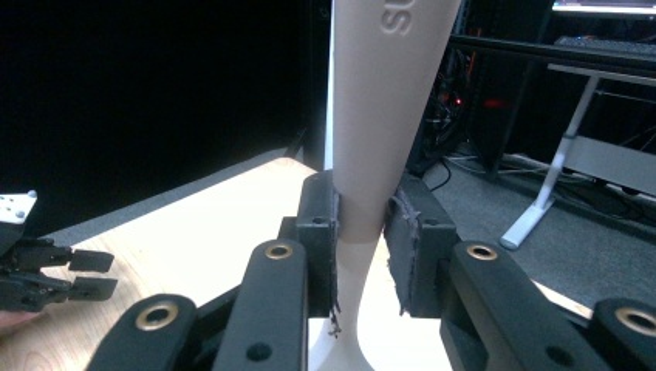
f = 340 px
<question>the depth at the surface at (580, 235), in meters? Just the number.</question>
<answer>1.398</answer>
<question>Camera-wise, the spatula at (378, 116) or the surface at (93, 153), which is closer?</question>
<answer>spatula at (378, 116)</answer>
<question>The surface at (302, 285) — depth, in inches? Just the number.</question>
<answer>2.4</answer>
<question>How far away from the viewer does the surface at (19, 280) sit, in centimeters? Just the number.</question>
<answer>30.8</answer>
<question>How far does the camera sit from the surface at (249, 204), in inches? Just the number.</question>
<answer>22.7</answer>
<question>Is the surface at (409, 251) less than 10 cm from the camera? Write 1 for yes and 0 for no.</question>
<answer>1</answer>
